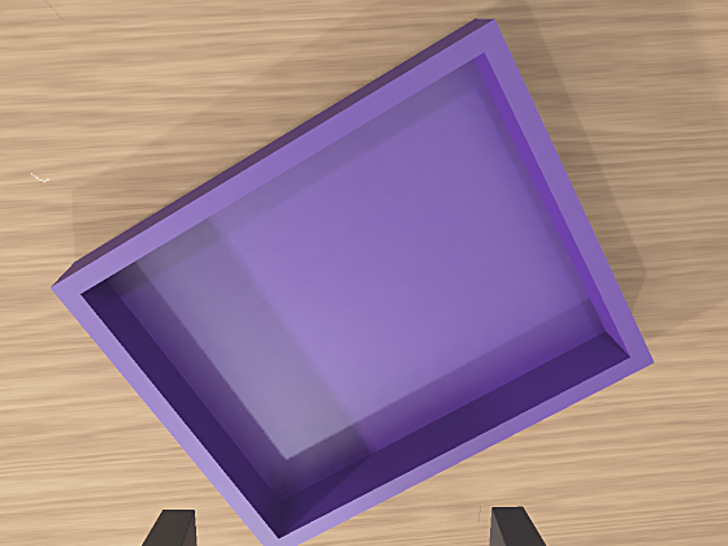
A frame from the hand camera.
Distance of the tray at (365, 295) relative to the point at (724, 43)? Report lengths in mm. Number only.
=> 130
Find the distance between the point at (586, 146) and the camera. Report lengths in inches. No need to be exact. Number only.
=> 8
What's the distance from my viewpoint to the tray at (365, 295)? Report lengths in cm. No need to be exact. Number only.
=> 22
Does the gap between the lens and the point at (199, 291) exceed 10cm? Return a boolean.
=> True
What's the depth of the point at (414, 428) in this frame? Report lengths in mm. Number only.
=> 239
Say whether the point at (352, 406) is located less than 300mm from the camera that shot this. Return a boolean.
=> True
